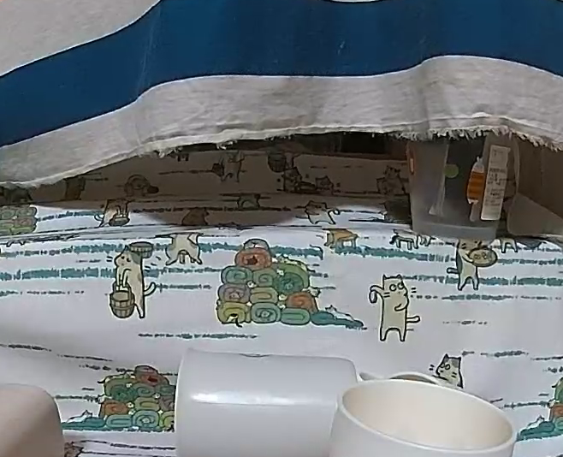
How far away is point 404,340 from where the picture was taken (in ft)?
1.300

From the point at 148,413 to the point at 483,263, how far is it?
0.973 feet

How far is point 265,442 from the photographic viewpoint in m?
0.298

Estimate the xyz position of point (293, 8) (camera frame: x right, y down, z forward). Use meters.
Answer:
(0.009, -0.164, 0.366)

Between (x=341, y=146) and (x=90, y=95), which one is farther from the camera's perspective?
(x=341, y=146)

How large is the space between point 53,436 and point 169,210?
0.236 m

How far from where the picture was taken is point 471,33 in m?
0.322

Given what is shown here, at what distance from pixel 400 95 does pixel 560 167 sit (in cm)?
20.3

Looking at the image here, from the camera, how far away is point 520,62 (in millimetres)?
325

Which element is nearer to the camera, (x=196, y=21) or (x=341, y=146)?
(x=196, y=21)

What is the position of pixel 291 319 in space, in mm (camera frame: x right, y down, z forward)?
(7, 67, 386)

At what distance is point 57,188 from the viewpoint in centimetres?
51.2

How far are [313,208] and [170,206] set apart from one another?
130mm

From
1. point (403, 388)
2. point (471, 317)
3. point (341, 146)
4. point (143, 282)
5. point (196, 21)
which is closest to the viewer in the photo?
point (403, 388)

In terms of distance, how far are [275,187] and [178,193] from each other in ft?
0.318

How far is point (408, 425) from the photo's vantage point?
245 millimetres

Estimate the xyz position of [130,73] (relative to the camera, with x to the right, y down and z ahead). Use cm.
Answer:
(-11.4, -12.5, 38.8)

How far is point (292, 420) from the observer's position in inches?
11.71

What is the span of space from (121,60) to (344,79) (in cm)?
17.3

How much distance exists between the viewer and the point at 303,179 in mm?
543

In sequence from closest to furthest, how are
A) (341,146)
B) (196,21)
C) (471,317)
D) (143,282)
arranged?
(196,21)
(143,282)
(471,317)
(341,146)

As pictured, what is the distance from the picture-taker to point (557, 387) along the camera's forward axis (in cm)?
41.0

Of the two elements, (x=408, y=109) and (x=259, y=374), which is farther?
(x=408, y=109)
